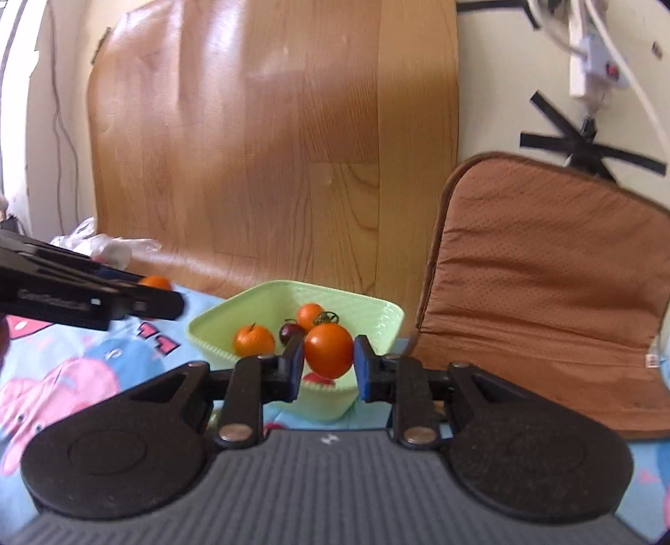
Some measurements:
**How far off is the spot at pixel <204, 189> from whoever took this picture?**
455 mm.

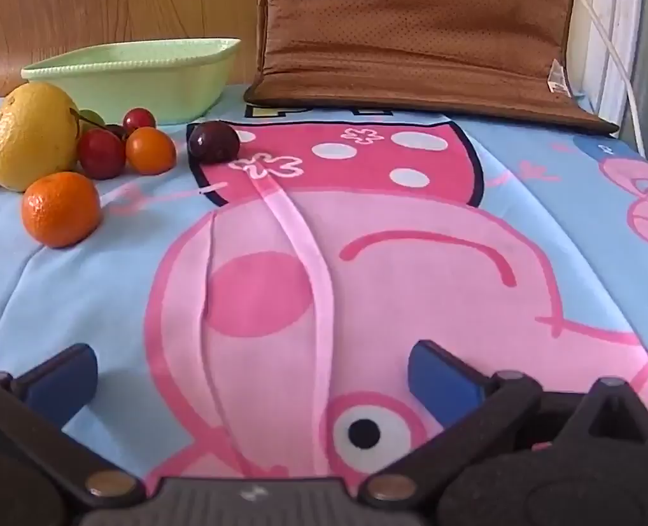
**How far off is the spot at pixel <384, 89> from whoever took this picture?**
434 mm.

